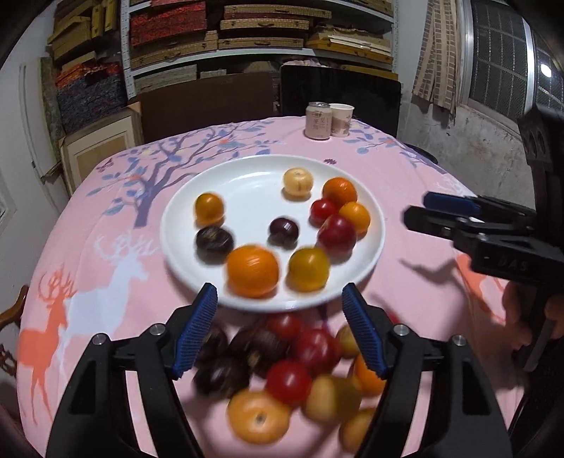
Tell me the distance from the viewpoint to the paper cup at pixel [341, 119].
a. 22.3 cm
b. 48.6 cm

b.

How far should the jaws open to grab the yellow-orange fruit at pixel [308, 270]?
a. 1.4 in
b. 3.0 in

a.

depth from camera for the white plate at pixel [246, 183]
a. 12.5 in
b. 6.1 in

a.

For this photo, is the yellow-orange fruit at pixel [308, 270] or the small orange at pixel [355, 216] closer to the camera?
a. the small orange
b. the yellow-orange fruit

b.

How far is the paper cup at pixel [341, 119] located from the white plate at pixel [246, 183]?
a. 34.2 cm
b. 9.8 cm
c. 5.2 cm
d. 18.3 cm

a.

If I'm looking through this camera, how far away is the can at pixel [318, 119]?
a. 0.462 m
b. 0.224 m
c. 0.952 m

a.

